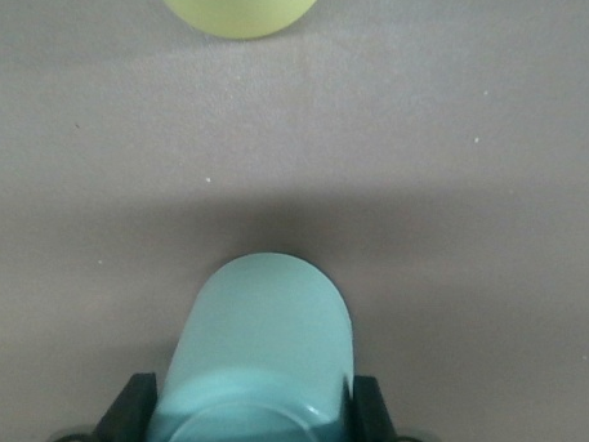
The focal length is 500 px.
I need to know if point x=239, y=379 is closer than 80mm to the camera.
no
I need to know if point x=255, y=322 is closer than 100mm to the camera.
no
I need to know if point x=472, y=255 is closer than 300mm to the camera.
yes
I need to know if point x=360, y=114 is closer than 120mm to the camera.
no
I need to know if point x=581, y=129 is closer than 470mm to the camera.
yes
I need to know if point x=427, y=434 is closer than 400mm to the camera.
yes
